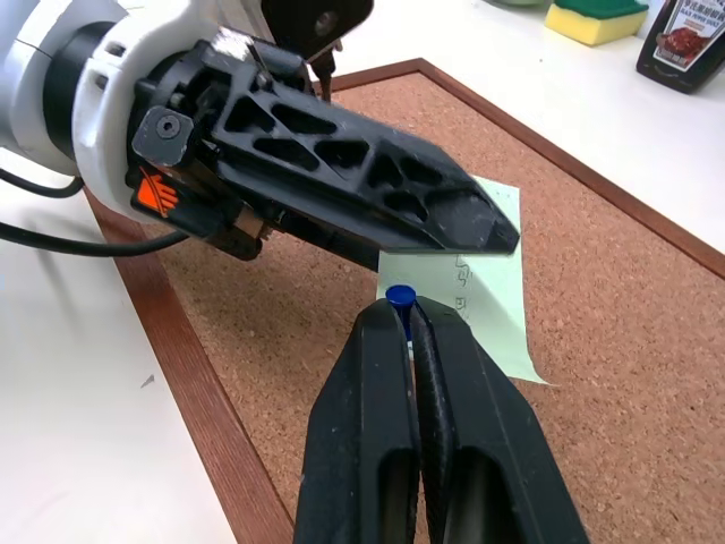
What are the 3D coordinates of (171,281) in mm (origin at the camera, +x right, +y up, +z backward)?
(-88, -4, -213)

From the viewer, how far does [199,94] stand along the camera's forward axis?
0.122 meters

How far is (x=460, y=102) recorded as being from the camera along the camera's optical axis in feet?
1.167

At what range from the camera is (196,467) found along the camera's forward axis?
6.62 inches

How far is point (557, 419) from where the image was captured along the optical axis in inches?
7.19

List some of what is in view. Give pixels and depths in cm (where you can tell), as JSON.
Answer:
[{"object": "blue-headed pushpin", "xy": [399, 297], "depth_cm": 9.4}, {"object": "green note", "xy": [482, 273]}]

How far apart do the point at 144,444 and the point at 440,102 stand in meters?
0.310

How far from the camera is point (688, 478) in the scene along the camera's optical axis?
17.1 centimetres

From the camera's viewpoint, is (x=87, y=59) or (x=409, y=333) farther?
(x=87, y=59)

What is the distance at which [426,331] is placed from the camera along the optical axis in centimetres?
8.1

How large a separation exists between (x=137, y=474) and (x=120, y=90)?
0.133 m

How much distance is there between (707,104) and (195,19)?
0.490m

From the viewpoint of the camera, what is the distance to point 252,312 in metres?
0.205

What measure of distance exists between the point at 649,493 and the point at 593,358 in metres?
0.058

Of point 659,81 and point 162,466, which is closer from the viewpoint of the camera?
point 162,466

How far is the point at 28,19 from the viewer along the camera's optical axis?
12.7 cm

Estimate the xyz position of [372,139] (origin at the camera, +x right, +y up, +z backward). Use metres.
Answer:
(0.004, 0.033, -0.110)

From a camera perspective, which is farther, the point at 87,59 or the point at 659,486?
the point at 659,486
